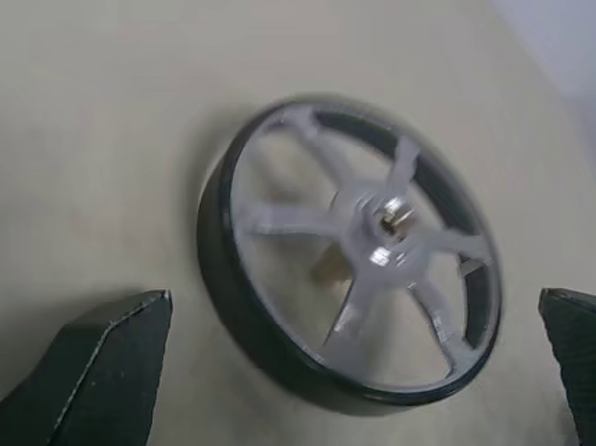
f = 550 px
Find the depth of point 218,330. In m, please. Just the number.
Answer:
0.111
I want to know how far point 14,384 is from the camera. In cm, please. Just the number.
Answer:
7.9
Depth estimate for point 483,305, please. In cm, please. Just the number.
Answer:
13.4
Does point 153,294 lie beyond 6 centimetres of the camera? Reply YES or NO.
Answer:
YES
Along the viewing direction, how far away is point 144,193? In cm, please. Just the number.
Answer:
11.5
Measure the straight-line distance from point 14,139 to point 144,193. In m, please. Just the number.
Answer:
0.026
